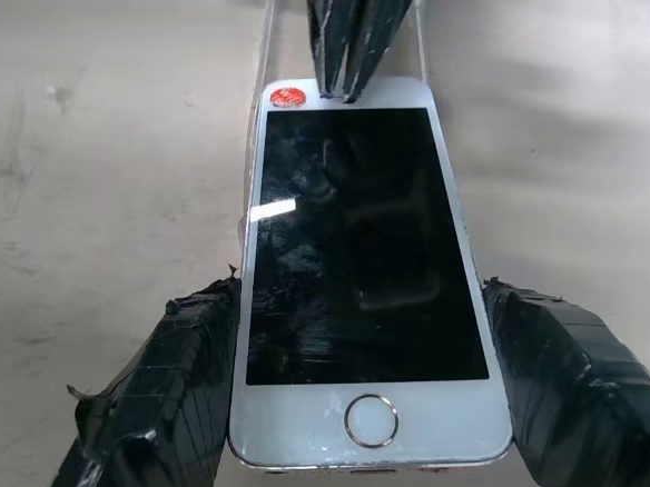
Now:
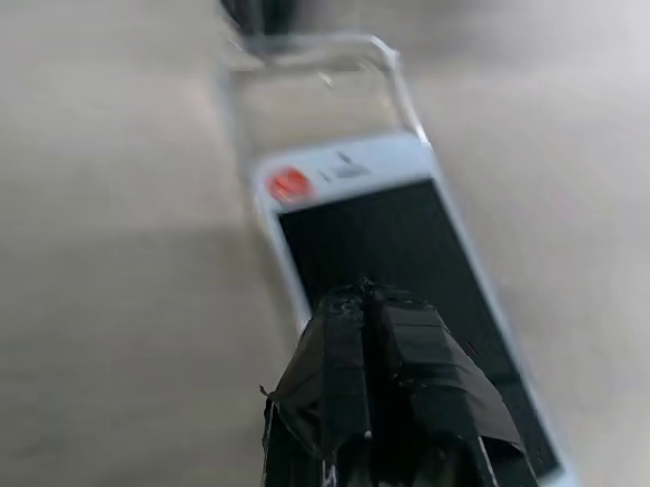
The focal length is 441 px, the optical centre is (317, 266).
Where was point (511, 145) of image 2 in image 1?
[568, 196]
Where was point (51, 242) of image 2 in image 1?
[102, 179]
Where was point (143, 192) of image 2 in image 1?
[185, 159]
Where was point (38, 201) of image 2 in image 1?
[105, 148]
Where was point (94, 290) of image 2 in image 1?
[117, 223]
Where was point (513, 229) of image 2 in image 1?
[548, 278]
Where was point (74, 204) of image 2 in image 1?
[129, 155]
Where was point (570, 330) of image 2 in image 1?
hidden
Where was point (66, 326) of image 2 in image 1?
[86, 243]
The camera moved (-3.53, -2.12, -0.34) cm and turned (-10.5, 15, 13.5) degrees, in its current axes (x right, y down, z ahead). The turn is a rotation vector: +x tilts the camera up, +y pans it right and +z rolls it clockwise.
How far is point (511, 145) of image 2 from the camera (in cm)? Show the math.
Same point in image 1: (568, 196)
Lens distortion: small
Without the rotation = (568, 196) rotated by (10.5, -15, -13.5) degrees = (412, 79)
Disparity in x = 412 - 511 = -99 px
Pixels from centre = 412 - 317 = 95 px
Depth = (focal length * move right - pixels from centre * move ahead) / disparity = (441 * (-3.53) - 95 * (-0.34)) / (-99) = (-1556.73 - (-32.3)) / (-99) = -1524.43 / (-99) = 15.4 cm
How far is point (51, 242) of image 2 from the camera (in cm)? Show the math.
Same point in image 1: (102, 179)
Lens distortion: small
Without the rotation = (102, 179) rotated by (10.5, -15, -13.5) degrees = (-113, 148)
Disparity in x = -113 - 51 = -164 px
Pixels from centre = -113 - 317 = -430 px
Depth = (focal length * move right - pixels from centre * move ahead) / disparity = (441 * (-3.53) - (-430) * (-0.34)) / (-164) = (-1556.73 - 146.2) / (-164) = -1702.93 / (-164) = 10.4 cm
